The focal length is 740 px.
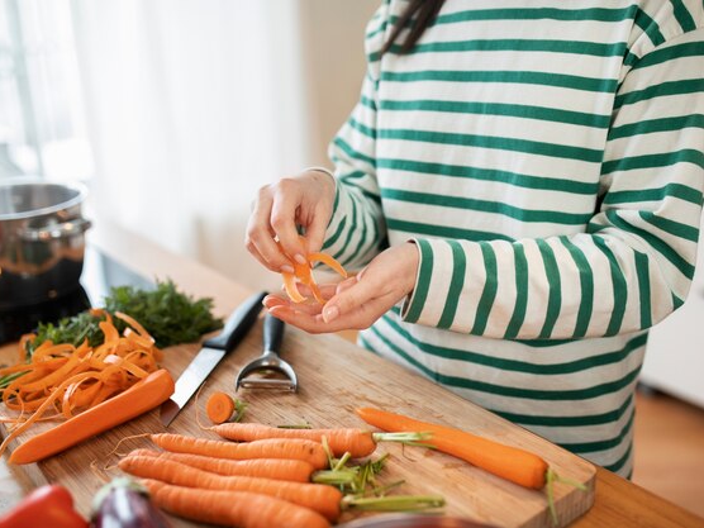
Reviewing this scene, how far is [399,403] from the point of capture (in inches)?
37.4

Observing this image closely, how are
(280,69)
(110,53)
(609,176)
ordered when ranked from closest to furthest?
(609,176) → (110,53) → (280,69)

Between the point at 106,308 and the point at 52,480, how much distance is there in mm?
381

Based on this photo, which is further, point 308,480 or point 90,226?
point 90,226

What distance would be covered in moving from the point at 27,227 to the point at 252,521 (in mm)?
744

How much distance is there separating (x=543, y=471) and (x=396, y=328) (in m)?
0.41

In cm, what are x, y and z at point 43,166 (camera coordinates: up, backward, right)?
(30, -230, -95)

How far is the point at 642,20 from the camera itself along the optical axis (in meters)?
0.86

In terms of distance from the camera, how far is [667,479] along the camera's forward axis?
2.13 meters

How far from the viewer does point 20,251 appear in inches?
48.8

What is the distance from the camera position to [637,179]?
869mm

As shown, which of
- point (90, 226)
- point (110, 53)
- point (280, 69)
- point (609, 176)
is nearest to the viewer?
point (609, 176)

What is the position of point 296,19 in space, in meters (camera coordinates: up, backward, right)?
(0.84, -2.54, -0.19)

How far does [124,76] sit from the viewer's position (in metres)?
2.24

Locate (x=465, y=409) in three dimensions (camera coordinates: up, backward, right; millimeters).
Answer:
(-182, -927, 142)

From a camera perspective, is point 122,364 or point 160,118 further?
point 160,118

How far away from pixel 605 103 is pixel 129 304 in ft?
2.50

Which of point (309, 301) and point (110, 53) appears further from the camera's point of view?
point (110, 53)

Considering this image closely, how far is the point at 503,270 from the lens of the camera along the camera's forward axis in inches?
34.1

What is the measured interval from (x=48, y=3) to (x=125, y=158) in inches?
19.5

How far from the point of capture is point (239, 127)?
256 cm

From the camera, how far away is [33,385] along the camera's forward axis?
0.97m

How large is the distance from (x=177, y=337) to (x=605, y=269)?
642mm
